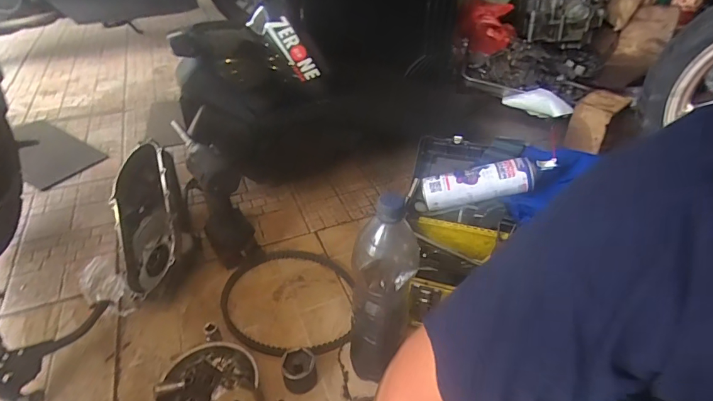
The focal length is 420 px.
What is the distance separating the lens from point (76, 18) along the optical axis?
1.739 m

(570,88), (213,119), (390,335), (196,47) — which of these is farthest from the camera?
(570,88)

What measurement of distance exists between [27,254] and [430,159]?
878 millimetres

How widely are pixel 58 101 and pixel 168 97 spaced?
41.0 cm

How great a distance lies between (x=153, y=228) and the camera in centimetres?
85.1

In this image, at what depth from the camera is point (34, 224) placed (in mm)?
953

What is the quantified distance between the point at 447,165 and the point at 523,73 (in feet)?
2.360

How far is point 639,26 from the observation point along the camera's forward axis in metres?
1.457

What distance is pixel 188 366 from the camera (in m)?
0.653

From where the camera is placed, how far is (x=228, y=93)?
0.892 meters

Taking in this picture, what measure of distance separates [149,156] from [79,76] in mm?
924

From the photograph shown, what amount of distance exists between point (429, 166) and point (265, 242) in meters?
0.394

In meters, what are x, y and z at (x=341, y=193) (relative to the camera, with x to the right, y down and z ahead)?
(-0.037, -0.017, 1.049)

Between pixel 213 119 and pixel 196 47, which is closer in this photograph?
pixel 196 47

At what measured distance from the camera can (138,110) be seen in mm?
1411

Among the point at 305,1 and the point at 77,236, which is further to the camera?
the point at 305,1

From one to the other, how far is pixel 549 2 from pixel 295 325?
1.375 metres

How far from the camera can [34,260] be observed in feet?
2.879

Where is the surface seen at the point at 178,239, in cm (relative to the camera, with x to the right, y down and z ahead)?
(-32.6, 7.2, 76.5)

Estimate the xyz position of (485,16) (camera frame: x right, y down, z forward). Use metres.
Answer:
(0.426, -0.608, 1.372)

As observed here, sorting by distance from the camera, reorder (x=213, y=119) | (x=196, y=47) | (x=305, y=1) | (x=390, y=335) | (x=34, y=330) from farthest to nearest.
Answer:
(x=305, y=1) → (x=213, y=119) → (x=196, y=47) → (x=34, y=330) → (x=390, y=335)

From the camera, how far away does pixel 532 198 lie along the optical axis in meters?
0.744

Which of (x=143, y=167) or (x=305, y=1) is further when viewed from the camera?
(x=305, y=1)
